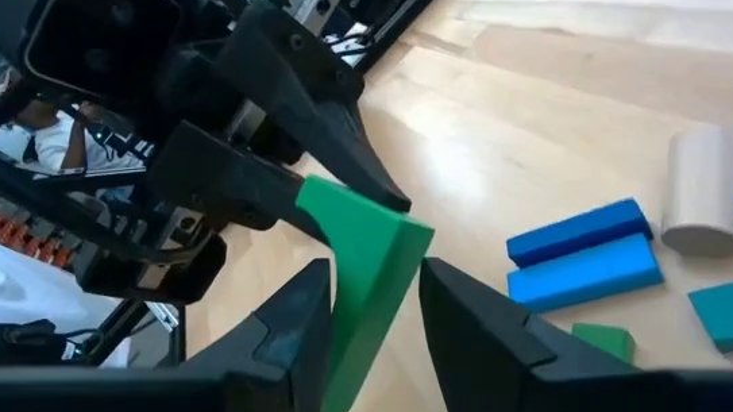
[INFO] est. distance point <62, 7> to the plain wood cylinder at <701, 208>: 0.270 meters
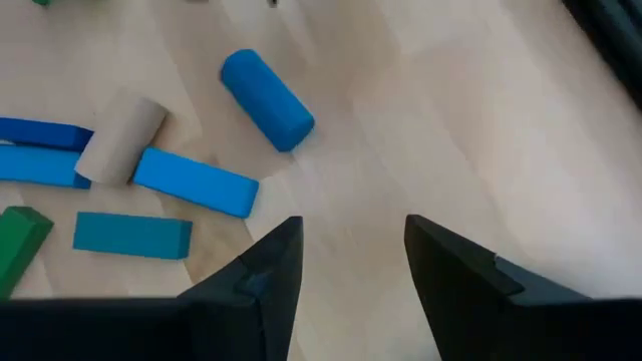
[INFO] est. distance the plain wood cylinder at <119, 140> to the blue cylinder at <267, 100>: 0.096 meters
